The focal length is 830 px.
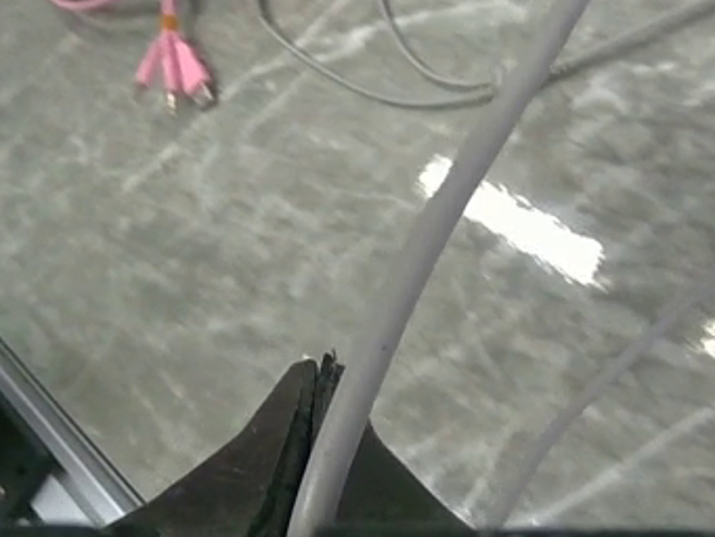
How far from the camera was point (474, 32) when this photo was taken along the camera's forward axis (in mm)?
413

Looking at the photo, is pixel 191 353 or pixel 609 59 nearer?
pixel 609 59

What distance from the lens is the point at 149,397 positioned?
0.443 m

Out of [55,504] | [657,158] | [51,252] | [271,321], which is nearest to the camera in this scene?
[657,158]

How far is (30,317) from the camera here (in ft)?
1.646

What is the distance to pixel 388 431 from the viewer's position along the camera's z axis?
375mm

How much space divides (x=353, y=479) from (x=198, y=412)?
348 millimetres

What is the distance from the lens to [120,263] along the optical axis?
480 millimetres

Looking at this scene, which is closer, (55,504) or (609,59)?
(609,59)

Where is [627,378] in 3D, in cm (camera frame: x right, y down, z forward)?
(11.0, 4.5, 33.5)

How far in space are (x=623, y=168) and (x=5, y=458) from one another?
0.367m

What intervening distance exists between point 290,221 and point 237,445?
336mm

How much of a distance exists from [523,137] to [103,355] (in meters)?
0.260

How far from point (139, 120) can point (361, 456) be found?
1.446ft

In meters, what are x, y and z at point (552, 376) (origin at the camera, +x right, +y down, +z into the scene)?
(0.082, 0.046, 0.349)

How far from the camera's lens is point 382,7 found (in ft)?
1.433

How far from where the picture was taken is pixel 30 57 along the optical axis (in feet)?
1.874

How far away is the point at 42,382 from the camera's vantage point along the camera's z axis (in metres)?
0.482

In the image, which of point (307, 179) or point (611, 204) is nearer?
point (611, 204)

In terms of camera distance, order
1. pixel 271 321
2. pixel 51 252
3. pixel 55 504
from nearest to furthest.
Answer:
pixel 271 321, pixel 55 504, pixel 51 252

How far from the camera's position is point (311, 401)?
122 millimetres

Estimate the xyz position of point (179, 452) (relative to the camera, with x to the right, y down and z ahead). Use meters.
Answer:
(-0.093, 0.095, 0.425)

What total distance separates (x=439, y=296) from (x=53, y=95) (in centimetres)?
32.0
